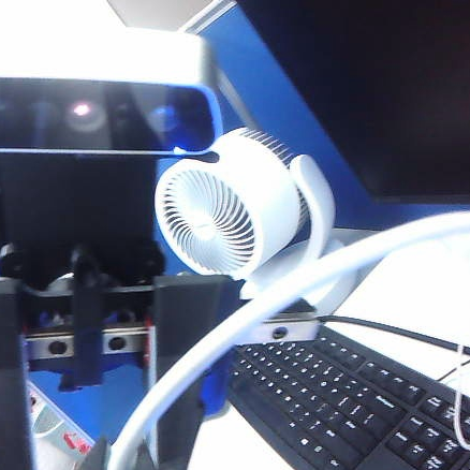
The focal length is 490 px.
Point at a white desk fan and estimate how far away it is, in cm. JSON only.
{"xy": [228, 214], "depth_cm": 68.0}
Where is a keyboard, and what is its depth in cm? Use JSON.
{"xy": [361, 424], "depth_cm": 47.0}
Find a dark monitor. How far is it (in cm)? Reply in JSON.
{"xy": [399, 77], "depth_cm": 37.8}
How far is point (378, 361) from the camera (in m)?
0.517
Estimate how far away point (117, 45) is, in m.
0.114
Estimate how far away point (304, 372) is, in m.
0.574
